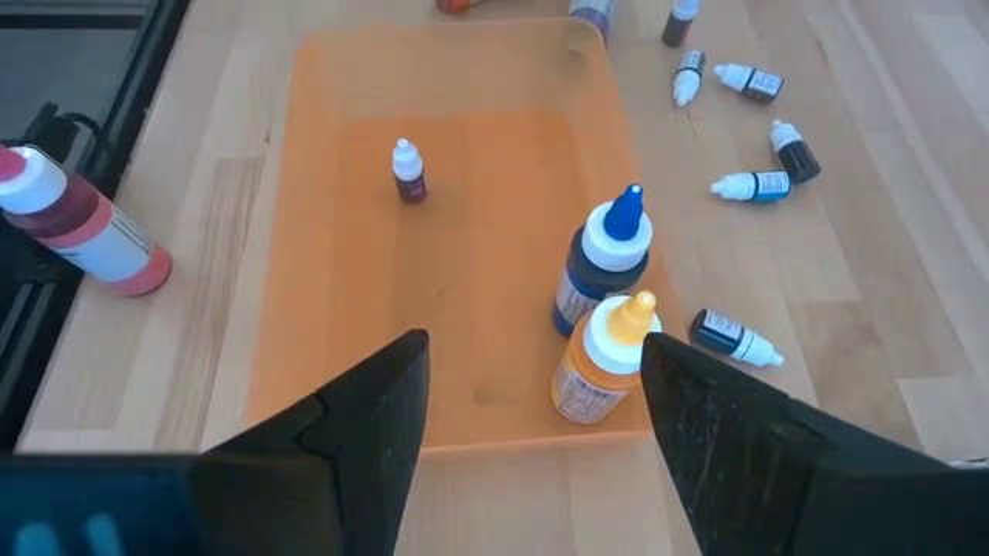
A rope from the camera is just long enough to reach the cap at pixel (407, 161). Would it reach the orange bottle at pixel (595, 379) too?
Yes.
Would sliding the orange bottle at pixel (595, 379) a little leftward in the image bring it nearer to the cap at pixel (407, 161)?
Yes.
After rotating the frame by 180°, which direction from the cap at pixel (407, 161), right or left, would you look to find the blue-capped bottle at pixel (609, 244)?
Left.
